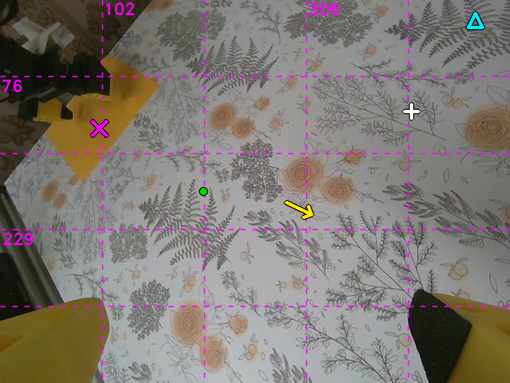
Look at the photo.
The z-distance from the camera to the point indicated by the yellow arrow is 309 mm.
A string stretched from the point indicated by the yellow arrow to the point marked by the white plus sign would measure 141 mm.
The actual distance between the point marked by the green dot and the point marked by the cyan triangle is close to 340 mm.
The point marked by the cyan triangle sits 311 mm from the camera.
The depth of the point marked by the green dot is 376 mm.
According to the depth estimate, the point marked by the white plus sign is 305 mm from the camera.
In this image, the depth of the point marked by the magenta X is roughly 518 mm.
